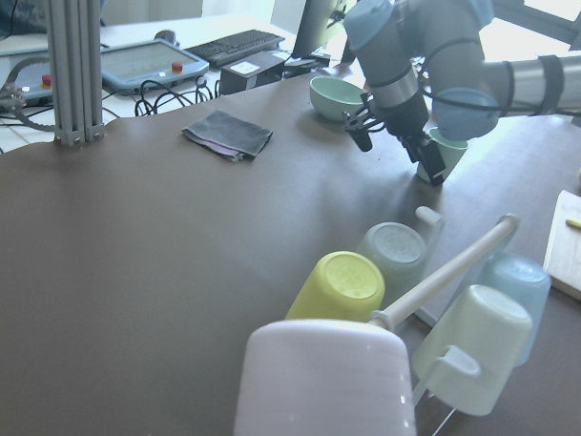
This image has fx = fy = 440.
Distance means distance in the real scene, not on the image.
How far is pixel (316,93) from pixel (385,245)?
51.8 centimeters
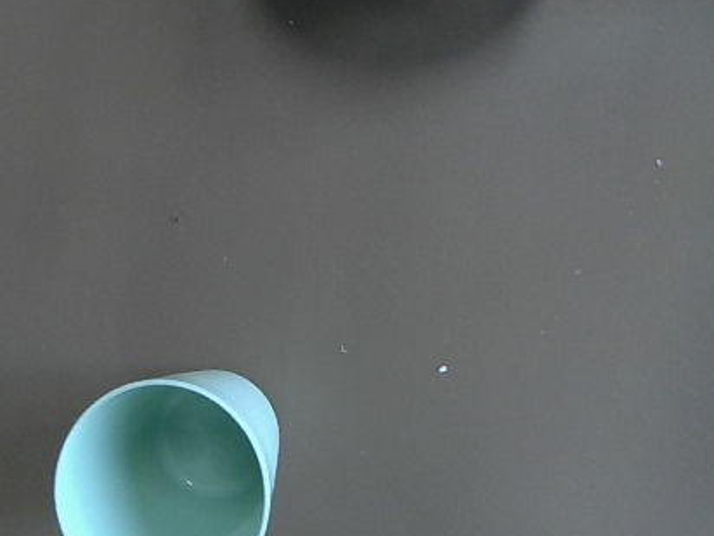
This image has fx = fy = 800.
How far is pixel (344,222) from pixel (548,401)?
11.6 centimeters
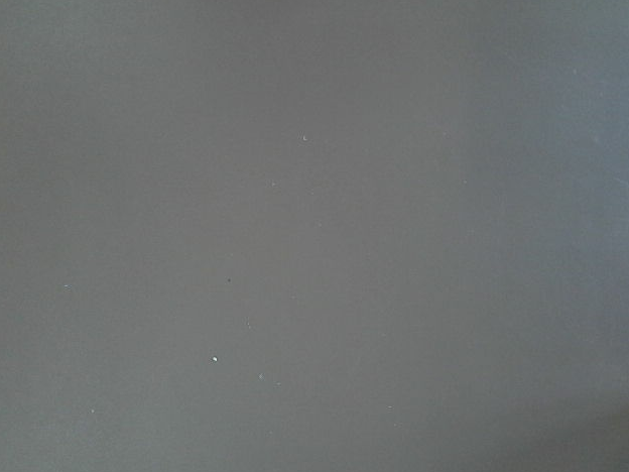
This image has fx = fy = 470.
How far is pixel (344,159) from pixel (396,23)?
10.9 centimeters
